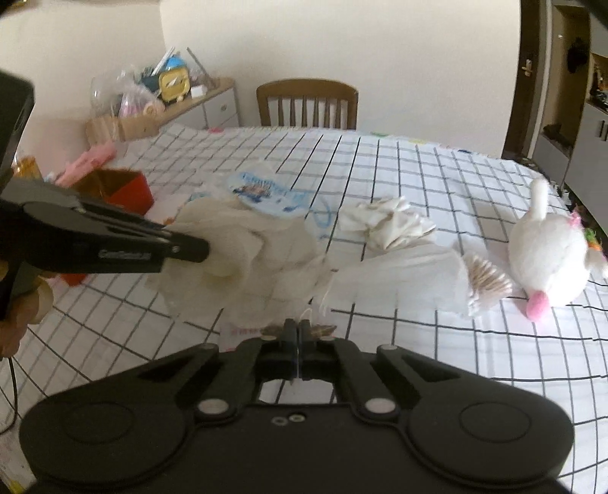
Seen from the camera, of the spot at pixel x=274, y=108 and the spot at pixel x=396, y=72 the further one is the spot at pixel x=274, y=108.
The range from the camera to the spot at pixel x=360, y=129 is 114.8cm.
The depth at the spot at pixel x=296, y=67 is 100.2cm.
In this image, the depth of the spot at pixel x=334, y=94 is roughly 94.4cm.
The distance between the lens and the spot at pixel x=537, y=309 is 19.3cm.
The distance from the camera to the spot at pixel x=425, y=362 is 7.5cm.
